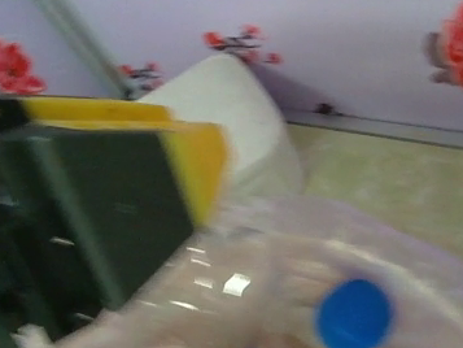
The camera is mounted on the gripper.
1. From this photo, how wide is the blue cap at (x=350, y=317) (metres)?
Maybe 0.032 metres.
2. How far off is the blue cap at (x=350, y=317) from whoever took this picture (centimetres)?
I'd say 20.6 centimetres.
